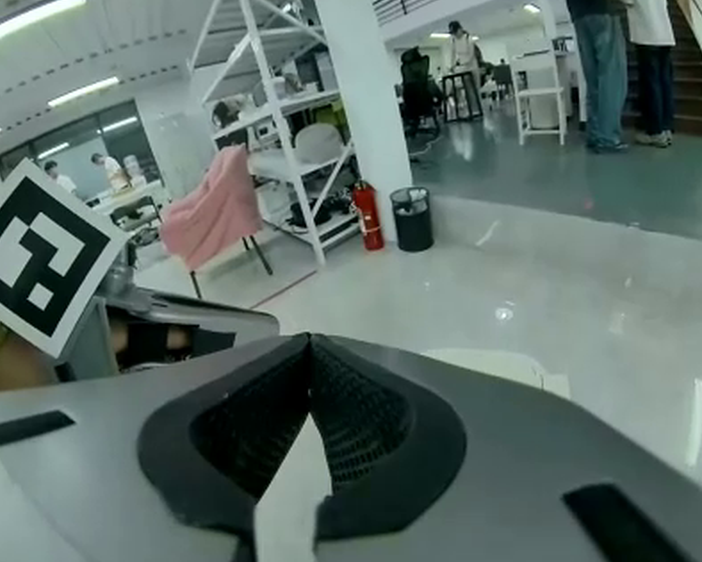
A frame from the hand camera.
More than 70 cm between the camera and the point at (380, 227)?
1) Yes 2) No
1
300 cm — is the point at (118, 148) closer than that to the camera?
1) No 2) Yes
1
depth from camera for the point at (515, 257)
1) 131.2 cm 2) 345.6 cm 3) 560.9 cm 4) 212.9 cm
1
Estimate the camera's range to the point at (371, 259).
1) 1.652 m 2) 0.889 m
1
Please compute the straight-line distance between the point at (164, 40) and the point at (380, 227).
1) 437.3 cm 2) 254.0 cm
1
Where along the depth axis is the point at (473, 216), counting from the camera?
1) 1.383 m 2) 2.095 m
1
